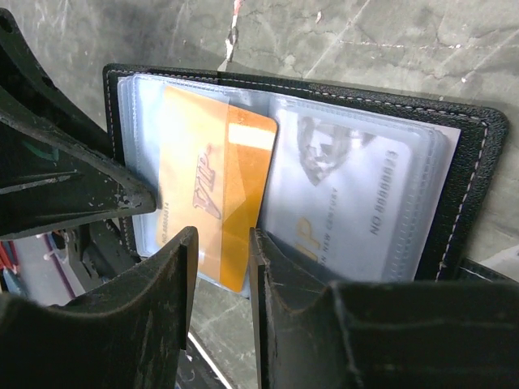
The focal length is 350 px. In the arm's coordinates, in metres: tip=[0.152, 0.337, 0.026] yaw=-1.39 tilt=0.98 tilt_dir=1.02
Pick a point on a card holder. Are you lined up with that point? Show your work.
Card holder: at (482, 125)
Spot straight below the gripper: (237, 232)
Error right in the picture ≈ 0.082 m
Error up in the picture ≈ 0.052 m
Picture right, in the arm's axes = (cos(yaw), sin(yaw)) = (cos(-1.39), sin(-1.39)) = (0.180, -0.984)
Picture up, in the arm's axes = (-sin(yaw), cos(yaw)) = (0.984, 0.180)
Move = error right × picture right + error up × picture up = 0.082 × (0.180, -0.984) + 0.052 × (0.984, 0.180) = (0.066, -0.071) m
New position = tip + move = (0.152, 0.337) + (0.066, -0.071) = (0.218, 0.266) m
Length of the move = √(0.066² + (-0.071)²) = 0.097 m
Lined up (within 0.02 m)? 0.097 ≥ 0.02, so no
